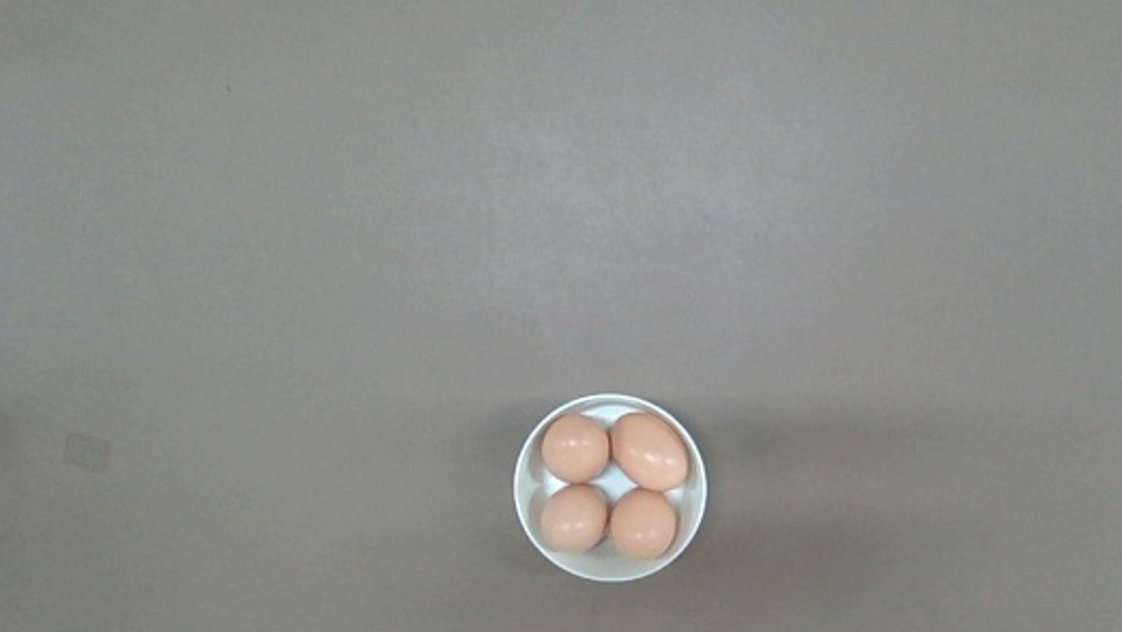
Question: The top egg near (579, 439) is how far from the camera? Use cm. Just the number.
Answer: 51.0

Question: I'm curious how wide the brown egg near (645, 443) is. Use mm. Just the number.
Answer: 39

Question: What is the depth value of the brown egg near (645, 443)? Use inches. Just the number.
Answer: 20.4

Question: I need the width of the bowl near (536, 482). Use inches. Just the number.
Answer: 4.8

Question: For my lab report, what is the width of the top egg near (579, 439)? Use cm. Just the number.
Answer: 4.1

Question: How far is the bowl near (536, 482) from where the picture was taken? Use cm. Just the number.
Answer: 53.4

